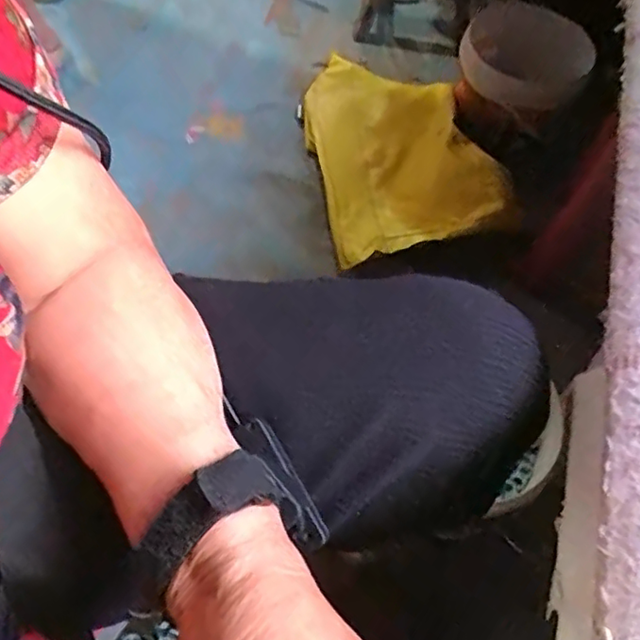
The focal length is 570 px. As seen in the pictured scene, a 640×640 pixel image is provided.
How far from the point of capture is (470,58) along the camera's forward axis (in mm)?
902

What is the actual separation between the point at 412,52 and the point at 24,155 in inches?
40.48

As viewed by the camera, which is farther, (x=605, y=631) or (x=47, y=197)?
(x=47, y=197)

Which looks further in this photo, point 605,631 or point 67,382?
point 67,382

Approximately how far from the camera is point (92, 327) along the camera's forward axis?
27.8 cm

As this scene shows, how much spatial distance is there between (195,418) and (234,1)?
120.5 cm

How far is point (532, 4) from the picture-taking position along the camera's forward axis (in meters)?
0.79

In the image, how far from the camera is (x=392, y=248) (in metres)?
0.84

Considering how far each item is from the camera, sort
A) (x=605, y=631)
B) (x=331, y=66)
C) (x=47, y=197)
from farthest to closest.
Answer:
(x=331, y=66)
(x=47, y=197)
(x=605, y=631)

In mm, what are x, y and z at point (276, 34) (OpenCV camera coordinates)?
(-91, -595, 1196)

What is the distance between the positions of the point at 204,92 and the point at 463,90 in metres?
0.49

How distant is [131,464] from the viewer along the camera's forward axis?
0.25 m

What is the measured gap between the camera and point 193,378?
28.0 cm

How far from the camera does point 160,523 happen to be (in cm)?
24.1

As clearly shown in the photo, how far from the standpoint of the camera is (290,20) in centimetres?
120.6

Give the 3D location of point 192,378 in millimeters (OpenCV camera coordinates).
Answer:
(-62, 29, 280)

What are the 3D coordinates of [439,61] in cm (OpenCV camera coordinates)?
(23.1, -49.9, 110.9)

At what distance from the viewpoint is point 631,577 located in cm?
22.1

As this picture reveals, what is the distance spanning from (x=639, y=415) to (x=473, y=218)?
605mm

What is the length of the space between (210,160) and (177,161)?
62 mm

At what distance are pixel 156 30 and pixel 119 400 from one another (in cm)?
113.7

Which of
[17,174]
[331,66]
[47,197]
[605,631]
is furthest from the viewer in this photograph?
[331,66]

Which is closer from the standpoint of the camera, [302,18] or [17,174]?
[17,174]
